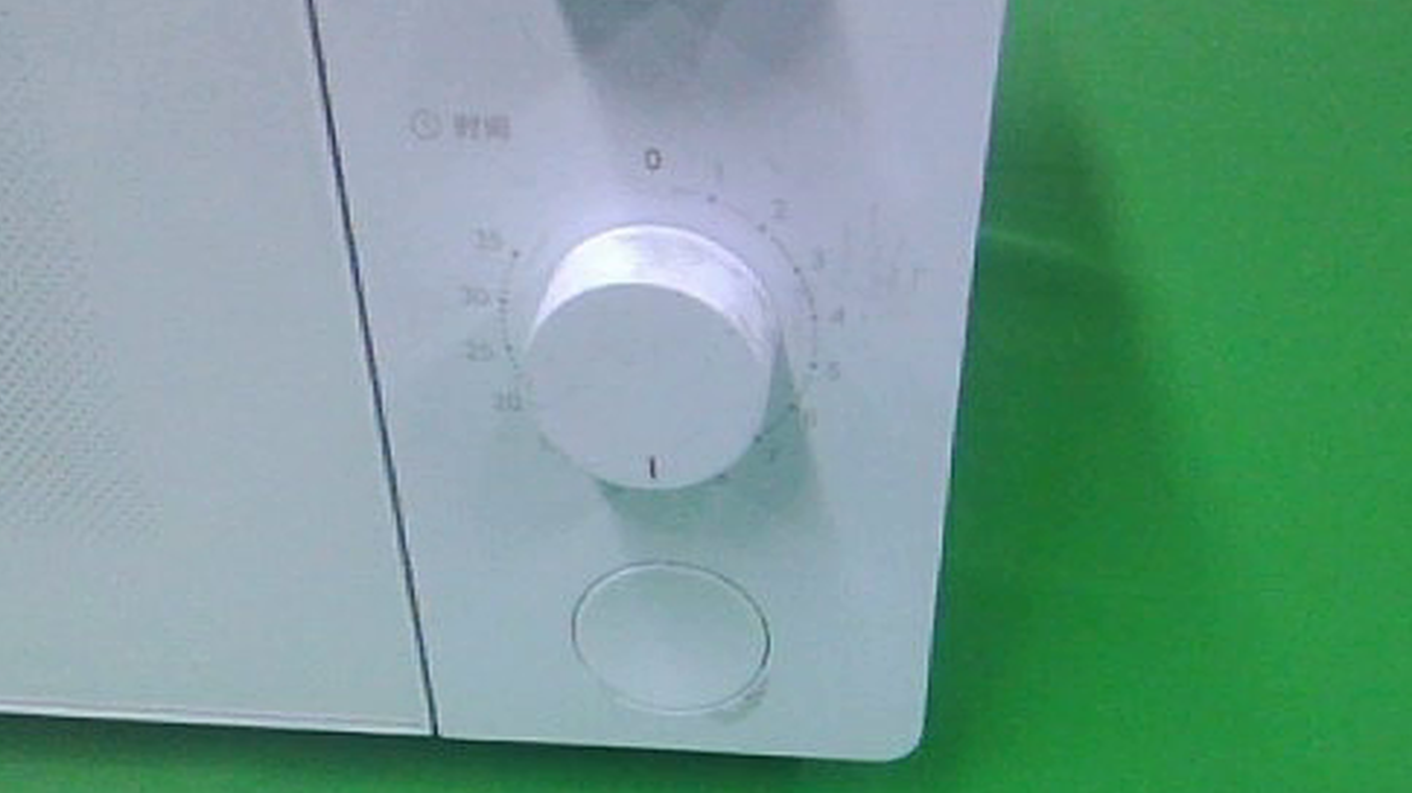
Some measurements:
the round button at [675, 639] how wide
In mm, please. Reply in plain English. Roughly 34 millimetres.
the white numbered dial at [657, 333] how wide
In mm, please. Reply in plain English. Roughly 35 millimetres.
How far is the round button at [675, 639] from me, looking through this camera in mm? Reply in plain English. The camera is 257 millimetres from the round button at [675, 639].
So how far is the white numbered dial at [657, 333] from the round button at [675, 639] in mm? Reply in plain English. ~70 millimetres
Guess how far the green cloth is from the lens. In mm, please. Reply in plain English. The depth is 350 millimetres.
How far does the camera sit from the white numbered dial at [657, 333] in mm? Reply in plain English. The camera is 204 millimetres from the white numbered dial at [657, 333].
